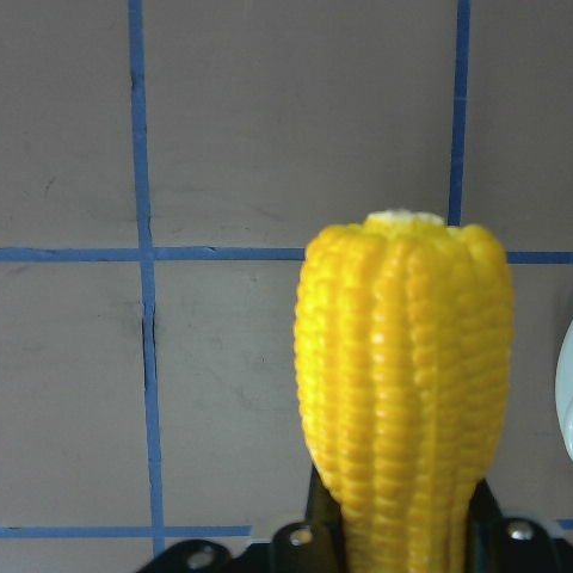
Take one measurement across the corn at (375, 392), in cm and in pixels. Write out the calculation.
Physical size ≈ 4.9 cm
Edges: (296, 392), (507, 392)
Size in pixels = 507 − 296 = 211 px
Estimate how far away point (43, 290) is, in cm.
42.7
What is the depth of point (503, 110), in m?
0.423
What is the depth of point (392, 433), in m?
0.117
